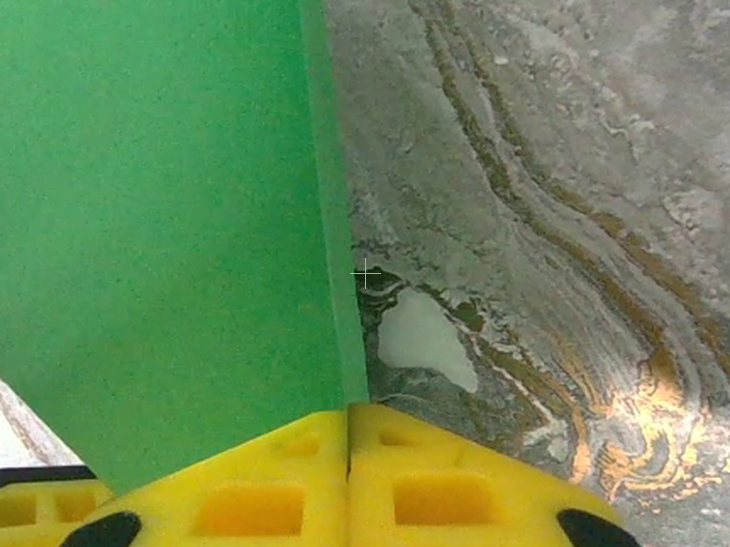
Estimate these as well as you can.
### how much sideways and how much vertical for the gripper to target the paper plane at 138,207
3.1 cm left, 2.9 cm up.

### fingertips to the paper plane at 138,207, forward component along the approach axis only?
Approximately 1.6 cm.

